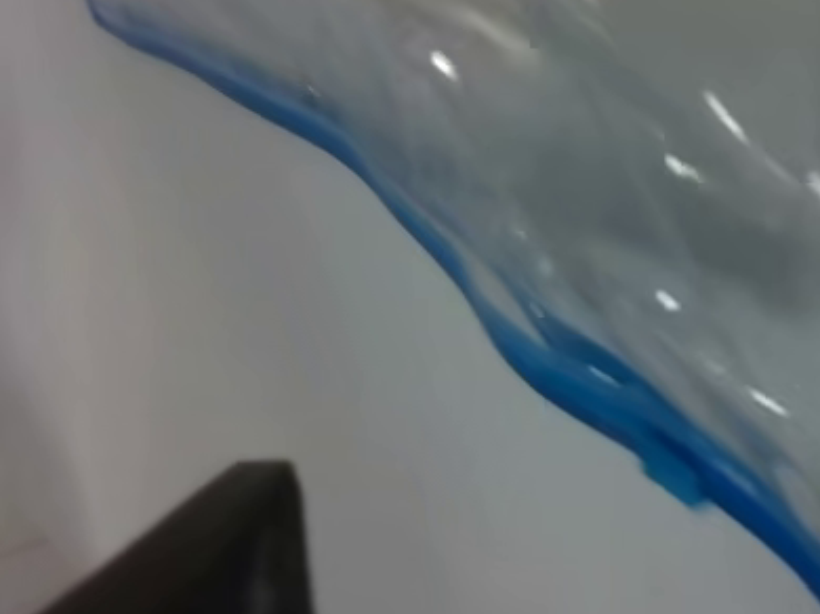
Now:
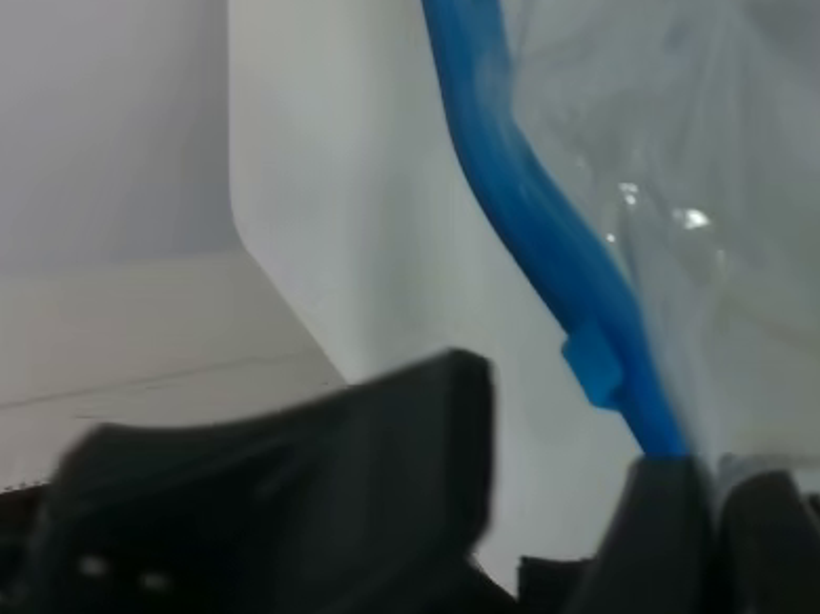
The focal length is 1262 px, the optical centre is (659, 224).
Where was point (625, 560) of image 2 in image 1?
on the gripper
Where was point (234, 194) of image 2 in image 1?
out of view
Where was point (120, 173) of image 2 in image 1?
out of view
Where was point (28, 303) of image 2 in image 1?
out of view
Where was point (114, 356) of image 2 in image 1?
out of view
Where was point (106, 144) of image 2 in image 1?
out of view
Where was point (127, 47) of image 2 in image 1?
out of view
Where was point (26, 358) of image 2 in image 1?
out of view
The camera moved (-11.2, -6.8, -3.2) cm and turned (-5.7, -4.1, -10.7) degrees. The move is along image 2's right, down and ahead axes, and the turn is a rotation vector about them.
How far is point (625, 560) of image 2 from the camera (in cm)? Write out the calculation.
In image 1: it moves with the camera, so can't triangulate
Depth ≈ 9.5 cm
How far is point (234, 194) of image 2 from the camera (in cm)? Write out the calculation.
In image 1: out of view, so can't triangulate
Depth ≈ 75.4 cm
